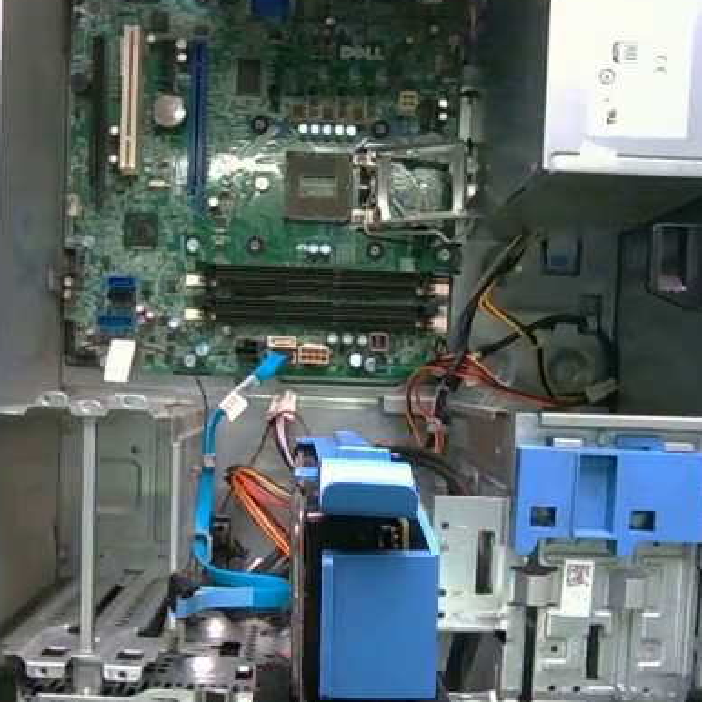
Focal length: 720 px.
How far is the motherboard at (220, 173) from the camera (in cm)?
43.8
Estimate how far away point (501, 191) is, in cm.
37.4
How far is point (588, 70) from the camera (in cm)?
30.5
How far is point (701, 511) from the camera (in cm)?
30.2
